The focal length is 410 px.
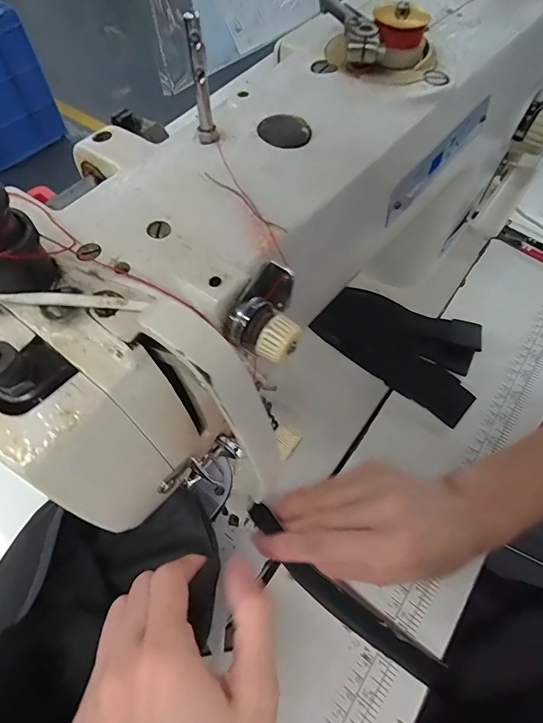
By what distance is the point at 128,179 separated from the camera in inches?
5.75

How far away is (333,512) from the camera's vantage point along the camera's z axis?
0.245 m

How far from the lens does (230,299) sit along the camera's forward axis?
0.124 metres

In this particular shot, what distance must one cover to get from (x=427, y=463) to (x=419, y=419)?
0.036 meters

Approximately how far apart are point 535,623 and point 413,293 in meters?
0.349

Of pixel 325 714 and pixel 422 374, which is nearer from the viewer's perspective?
pixel 325 714

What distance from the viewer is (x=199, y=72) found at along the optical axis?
0.136 metres

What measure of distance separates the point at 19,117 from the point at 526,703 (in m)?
2.238

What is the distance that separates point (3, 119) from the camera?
64.50 inches

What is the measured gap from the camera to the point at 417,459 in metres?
0.320

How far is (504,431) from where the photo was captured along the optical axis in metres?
0.331

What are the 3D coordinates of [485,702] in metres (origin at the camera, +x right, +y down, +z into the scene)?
(0.176, 0.280, 0.336)

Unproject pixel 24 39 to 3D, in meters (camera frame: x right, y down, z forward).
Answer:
(-0.961, -1.253, 1.590)

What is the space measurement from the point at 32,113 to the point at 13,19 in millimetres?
301

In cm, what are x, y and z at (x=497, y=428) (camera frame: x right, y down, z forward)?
(18.4, 5.4, 33.2)

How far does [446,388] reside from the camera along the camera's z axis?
0.342 m

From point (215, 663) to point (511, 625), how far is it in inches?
14.38

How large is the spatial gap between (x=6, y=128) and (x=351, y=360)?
197.4cm

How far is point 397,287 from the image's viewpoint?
1.303 feet

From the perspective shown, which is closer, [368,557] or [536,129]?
[368,557]

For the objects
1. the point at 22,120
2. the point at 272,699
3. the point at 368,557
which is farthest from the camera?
the point at 22,120

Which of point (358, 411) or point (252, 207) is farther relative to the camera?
point (358, 411)

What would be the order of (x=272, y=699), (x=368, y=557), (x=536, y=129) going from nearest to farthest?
(x=272, y=699) → (x=368, y=557) → (x=536, y=129)
